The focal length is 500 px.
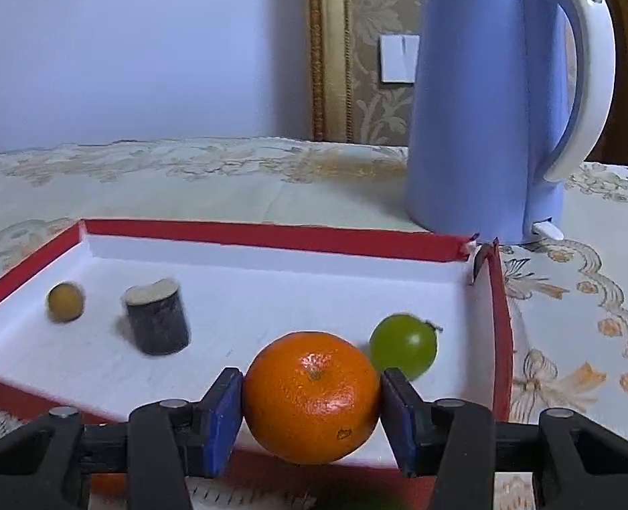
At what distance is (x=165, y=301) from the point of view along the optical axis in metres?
0.269

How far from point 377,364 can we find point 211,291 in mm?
138

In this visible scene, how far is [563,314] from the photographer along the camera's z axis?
0.968ft

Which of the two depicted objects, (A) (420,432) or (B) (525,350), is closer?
(A) (420,432)

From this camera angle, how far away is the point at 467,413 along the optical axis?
9.1 cm

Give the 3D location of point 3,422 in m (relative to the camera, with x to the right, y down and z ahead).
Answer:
(-0.169, 0.091, 0.224)

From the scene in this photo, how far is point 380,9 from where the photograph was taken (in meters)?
0.822

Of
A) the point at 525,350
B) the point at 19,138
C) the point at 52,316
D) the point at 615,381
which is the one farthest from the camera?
the point at 19,138

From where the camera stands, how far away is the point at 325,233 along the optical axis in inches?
13.51

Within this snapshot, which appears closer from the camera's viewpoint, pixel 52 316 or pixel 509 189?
pixel 52 316

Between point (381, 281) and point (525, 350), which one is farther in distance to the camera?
point (381, 281)

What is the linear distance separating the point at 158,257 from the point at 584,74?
33.6 centimetres

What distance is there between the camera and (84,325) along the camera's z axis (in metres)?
0.303

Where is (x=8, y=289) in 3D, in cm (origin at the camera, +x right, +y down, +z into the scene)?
(-21.4, 2.3, 30.3)

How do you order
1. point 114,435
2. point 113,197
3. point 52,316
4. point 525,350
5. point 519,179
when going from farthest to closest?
point 113,197
point 519,179
point 52,316
point 525,350
point 114,435

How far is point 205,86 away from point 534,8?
0.778 metres

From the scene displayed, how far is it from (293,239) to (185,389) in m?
0.137

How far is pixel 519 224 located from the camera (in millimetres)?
381

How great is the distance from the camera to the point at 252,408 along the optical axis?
124mm

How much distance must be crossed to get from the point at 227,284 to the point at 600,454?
28.9 centimetres

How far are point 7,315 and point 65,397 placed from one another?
10.4 centimetres

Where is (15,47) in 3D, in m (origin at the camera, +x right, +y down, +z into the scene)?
(-0.671, -0.469, 0.912)

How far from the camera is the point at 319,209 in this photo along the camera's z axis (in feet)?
1.526
